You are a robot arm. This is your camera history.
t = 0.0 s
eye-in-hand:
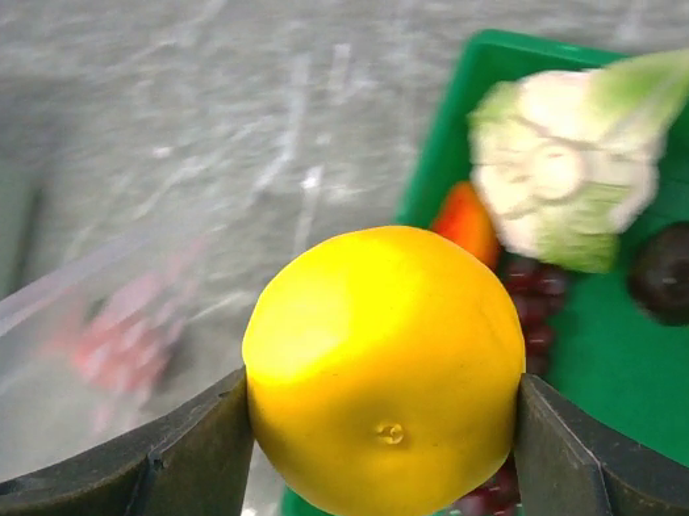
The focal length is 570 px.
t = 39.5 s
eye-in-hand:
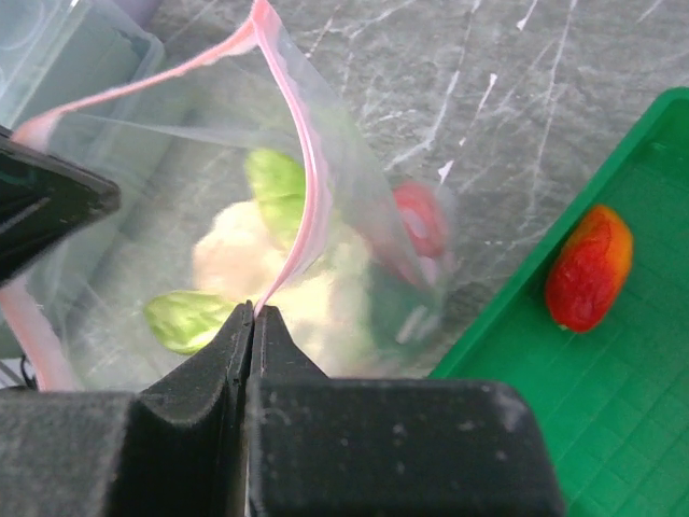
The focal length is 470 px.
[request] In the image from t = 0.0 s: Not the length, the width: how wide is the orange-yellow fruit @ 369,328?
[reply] 0.068 m.
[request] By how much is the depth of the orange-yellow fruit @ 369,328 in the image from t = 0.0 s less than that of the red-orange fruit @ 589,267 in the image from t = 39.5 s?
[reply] 0.268 m.
